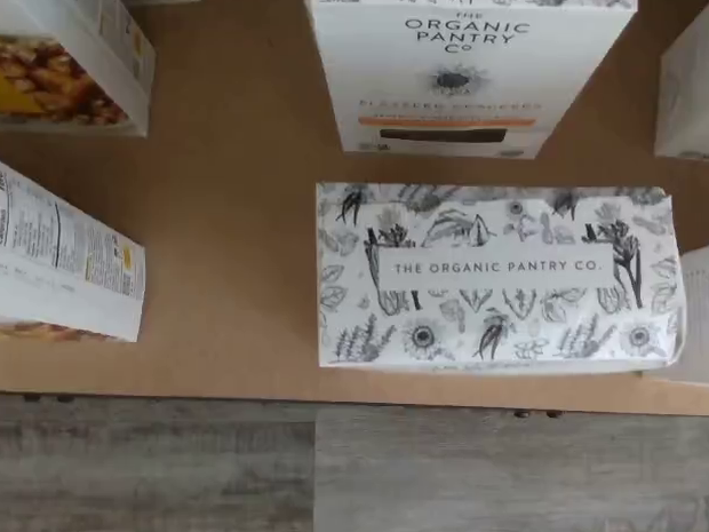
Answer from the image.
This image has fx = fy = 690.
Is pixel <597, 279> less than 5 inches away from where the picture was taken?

No.

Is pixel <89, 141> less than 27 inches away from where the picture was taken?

Yes.

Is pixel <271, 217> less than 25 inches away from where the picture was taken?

Yes.

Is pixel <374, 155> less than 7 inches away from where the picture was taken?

No.

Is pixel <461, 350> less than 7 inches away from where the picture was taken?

No.

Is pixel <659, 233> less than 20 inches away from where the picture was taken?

Yes.

